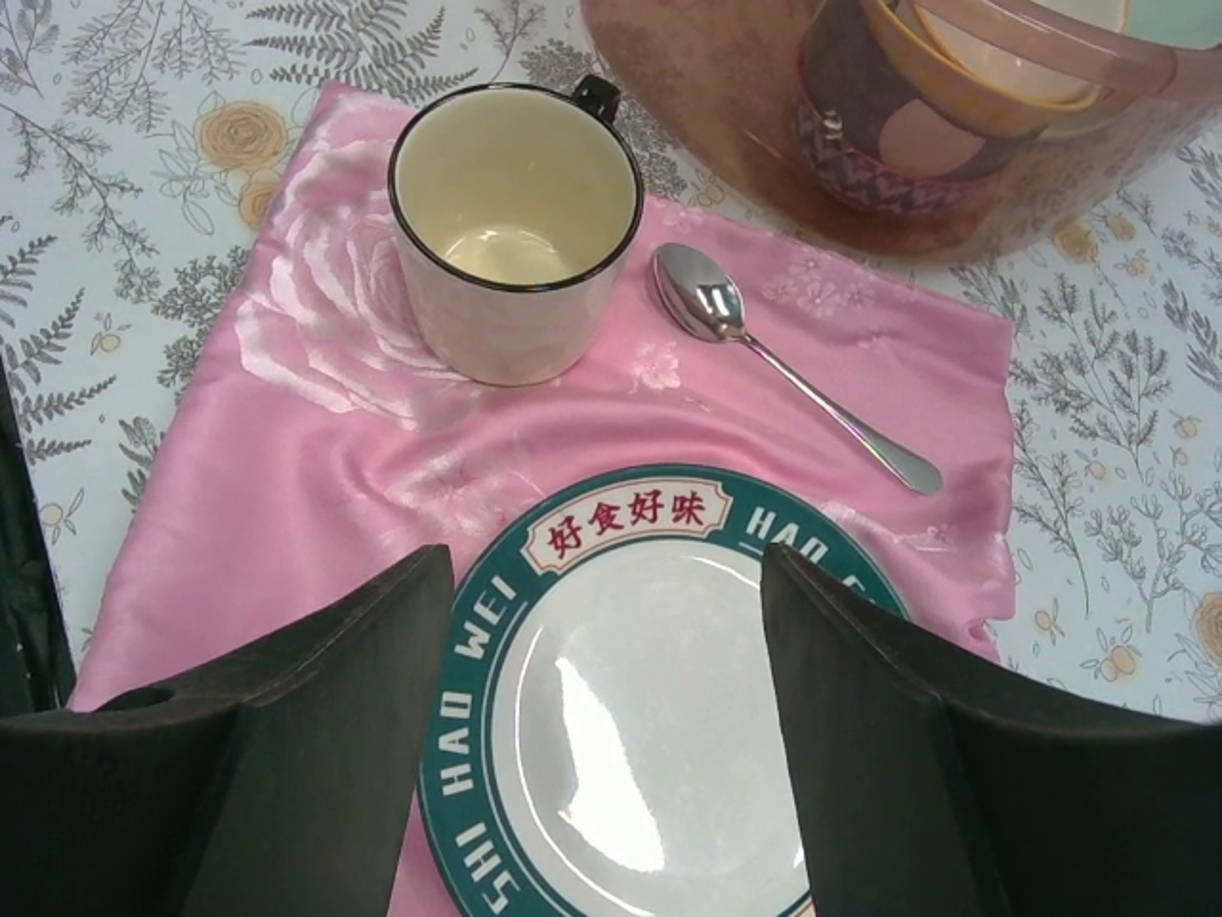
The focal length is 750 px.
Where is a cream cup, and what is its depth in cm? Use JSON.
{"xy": [516, 180], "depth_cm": 30.9}
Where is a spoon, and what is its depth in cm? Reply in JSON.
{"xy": [701, 297], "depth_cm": 34.2}
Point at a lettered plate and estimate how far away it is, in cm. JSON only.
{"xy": [604, 774], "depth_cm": 27.6}
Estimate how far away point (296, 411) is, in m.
0.28
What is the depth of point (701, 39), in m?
0.40
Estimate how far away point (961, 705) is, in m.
0.07
